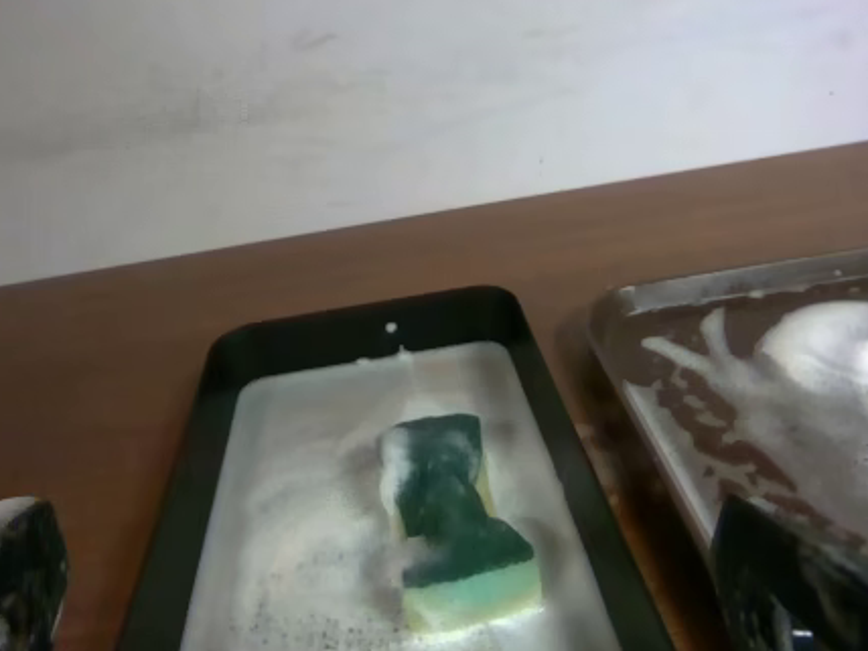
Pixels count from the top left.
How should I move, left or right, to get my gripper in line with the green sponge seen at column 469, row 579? right
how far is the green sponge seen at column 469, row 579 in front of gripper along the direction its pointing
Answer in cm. 10.4
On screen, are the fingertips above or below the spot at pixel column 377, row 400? Below
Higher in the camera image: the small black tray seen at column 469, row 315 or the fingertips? The small black tray seen at column 469, row 315
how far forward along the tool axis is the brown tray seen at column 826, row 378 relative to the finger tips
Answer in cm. 22.3
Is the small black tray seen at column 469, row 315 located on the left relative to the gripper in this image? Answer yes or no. No
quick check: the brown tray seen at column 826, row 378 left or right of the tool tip right
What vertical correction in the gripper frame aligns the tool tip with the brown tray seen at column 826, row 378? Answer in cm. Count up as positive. -11.8
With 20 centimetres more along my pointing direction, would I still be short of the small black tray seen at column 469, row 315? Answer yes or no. Yes
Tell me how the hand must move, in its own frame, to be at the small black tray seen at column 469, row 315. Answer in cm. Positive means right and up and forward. (4.8, -11.8, 29.5)
